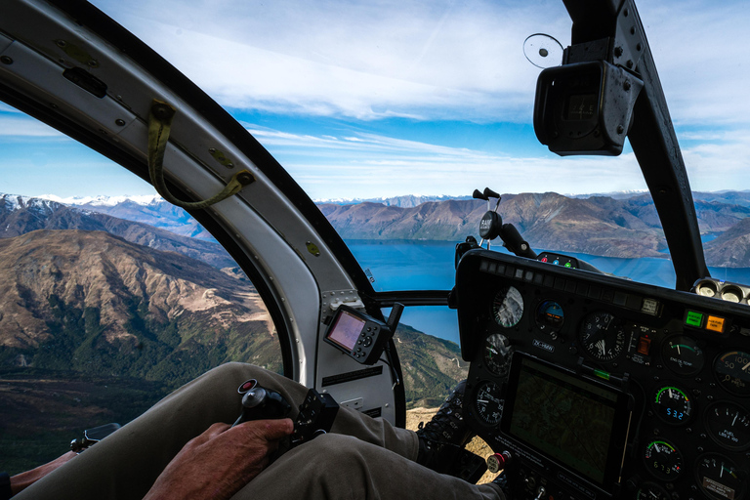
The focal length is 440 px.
The length of the digital display screen at (x=567, y=419) is about 0.202 m.
The physical width of the analog dial at (x=602, y=336) comes out to 0.074 m.
The segment joining the strap loop at (x=157, y=160) and the analog dial at (x=602, y=336) has a length of 0.722 m.
